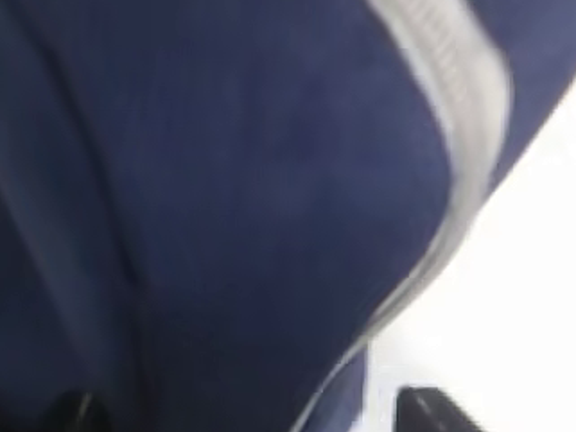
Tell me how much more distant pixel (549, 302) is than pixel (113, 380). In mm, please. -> 259 mm
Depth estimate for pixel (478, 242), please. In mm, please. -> 378 mm
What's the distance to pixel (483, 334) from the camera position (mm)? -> 363 mm
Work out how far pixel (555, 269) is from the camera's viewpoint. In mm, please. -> 385 mm
